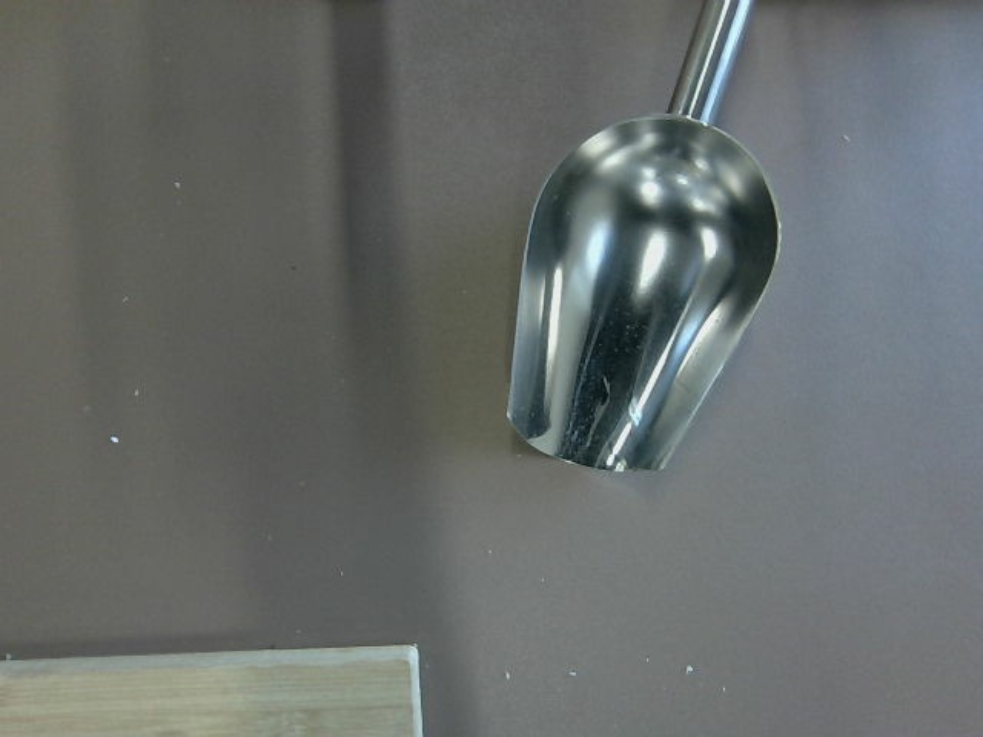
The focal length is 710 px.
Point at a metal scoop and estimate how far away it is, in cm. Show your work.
Location: (653, 241)
Opposite edges: (544, 187), (768, 273)
Apparent size = √((768 - 544)² + (273 - 187)²) = 240 px
Real size ≈ 9.4 cm
Depth = focal length · real size / apparent size = 710 · 9.4 / 240 = 27.8 cm
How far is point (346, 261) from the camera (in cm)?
32.3
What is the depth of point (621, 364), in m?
0.298
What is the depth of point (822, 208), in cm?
31.9
